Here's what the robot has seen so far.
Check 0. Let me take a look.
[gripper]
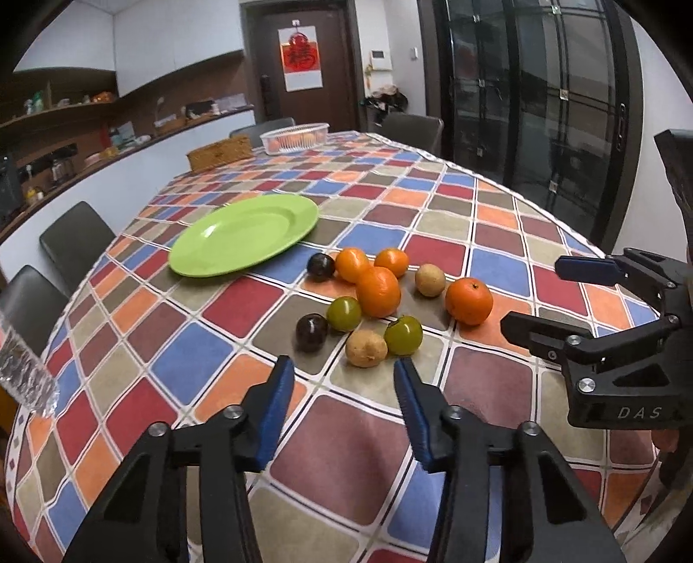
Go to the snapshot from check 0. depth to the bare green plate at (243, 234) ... 0.355m
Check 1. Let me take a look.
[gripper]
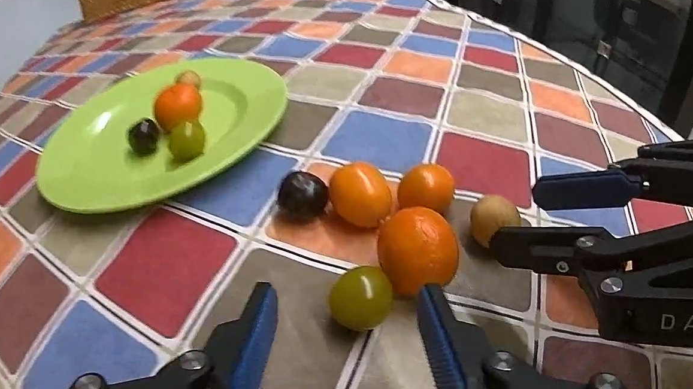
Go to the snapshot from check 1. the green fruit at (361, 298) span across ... 0.028m
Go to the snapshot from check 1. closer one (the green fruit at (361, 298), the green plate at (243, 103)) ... the green fruit
